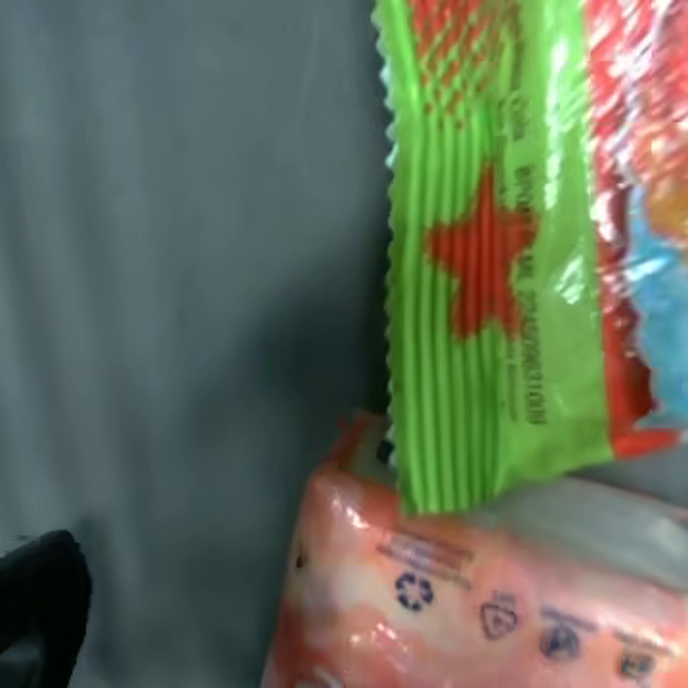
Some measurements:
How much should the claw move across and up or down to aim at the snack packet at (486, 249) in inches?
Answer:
Right: 0.4 inches, then up: 2.1 inches.
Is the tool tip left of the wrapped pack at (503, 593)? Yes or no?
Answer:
Yes.
